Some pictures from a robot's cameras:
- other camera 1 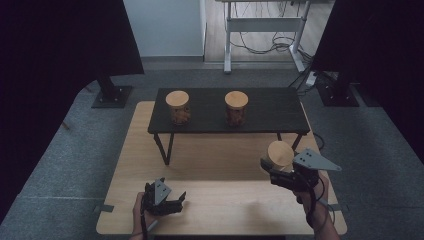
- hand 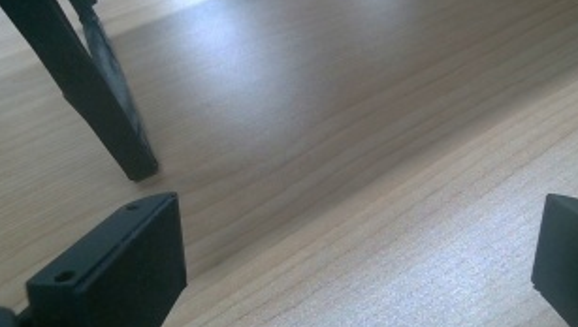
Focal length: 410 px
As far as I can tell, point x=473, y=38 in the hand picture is 22 centimetres from the camera.
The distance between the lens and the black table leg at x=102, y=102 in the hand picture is 16 centimetres.
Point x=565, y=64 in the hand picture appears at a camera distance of 19 centimetres.
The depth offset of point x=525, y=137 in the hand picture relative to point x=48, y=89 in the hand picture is -11 centimetres.
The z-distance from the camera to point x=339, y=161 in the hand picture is 17 centimetres.
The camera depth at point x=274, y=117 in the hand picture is 20 centimetres.
